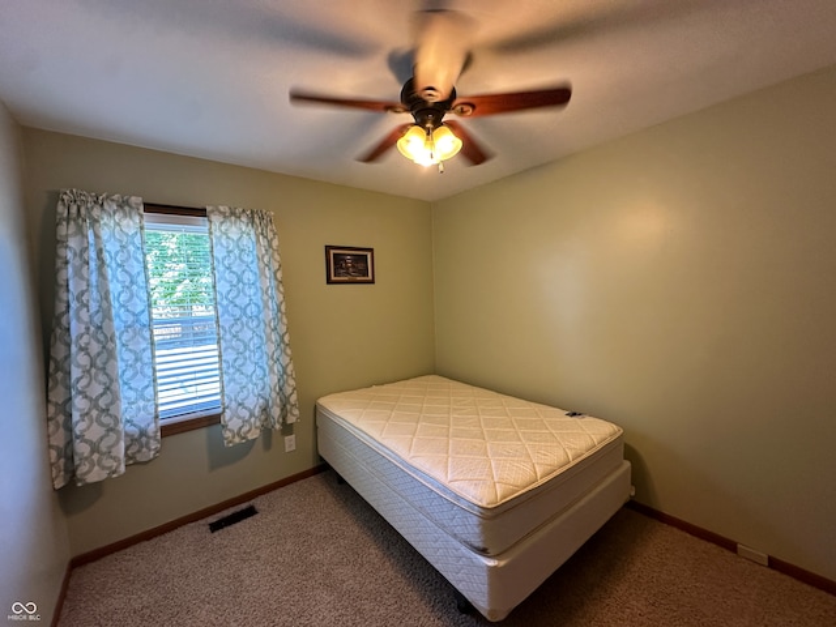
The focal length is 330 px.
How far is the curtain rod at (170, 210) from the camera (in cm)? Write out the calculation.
Edge pixels: (143, 207), (206, 213)
Real size ≈ 38.6 cm
Size in pixels = √((206 − 143)² + (213 − 207)²) = 63 px
Distance = focal length × real size ÷ size in pixels = 330 × 38.6 ÷ 63 = 202.2 cm
